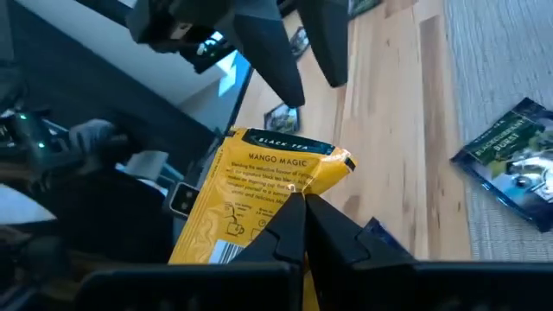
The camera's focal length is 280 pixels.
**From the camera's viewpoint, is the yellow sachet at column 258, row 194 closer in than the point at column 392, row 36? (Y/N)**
Y

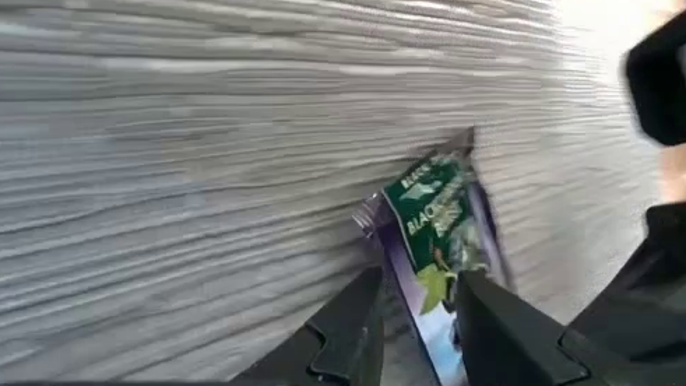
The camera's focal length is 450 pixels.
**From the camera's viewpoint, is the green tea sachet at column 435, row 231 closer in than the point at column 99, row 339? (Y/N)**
N

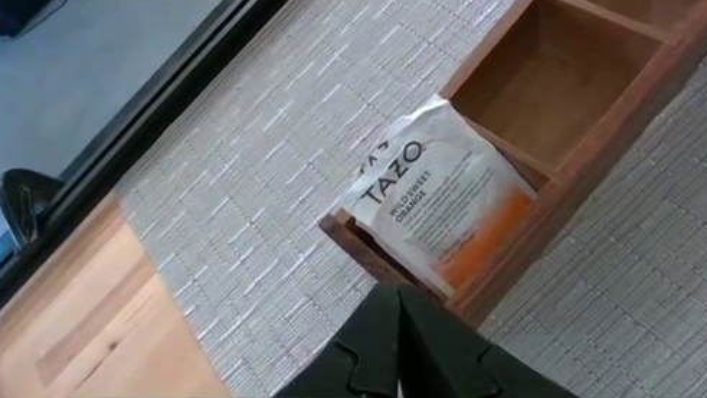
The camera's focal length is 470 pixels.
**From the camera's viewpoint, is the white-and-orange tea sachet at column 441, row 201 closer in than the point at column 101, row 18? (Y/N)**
Y

